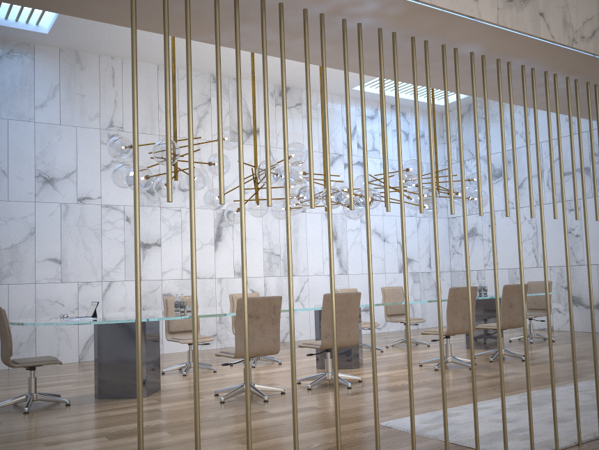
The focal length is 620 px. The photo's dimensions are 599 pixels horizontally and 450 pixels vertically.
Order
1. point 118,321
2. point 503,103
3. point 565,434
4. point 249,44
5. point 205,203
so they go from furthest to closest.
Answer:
point 503,103, point 205,203, point 118,321, point 565,434, point 249,44

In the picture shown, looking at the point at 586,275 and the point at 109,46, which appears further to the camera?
the point at 586,275

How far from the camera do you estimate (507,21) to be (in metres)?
3.49

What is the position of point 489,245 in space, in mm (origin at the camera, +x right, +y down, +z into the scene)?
(4145, 441, 13423)

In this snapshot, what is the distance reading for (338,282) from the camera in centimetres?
1256

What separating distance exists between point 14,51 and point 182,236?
388 centimetres

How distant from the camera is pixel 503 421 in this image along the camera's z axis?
356 cm

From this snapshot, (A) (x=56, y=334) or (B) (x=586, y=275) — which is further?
(B) (x=586, y=275)

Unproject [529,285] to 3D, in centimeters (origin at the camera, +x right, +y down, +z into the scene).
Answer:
(400, 105, 1066)

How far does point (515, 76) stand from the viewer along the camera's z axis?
14.2ft

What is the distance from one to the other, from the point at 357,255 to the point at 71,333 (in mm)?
5863

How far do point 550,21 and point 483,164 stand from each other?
1022 centimetres

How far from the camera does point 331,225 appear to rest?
3.01m

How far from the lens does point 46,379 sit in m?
7.88

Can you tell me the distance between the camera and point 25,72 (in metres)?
9.69

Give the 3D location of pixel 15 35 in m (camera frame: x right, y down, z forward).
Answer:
(-4.30, -2.86, 9.49)

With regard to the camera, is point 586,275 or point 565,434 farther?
point 586,275

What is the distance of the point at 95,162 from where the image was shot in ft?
33.2

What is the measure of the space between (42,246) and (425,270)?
810 centimetres

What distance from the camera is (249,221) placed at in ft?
38.0

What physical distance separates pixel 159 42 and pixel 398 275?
690 centimetres

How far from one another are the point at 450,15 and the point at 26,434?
4.35 metres

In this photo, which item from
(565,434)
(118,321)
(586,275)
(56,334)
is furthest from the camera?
(586,275)
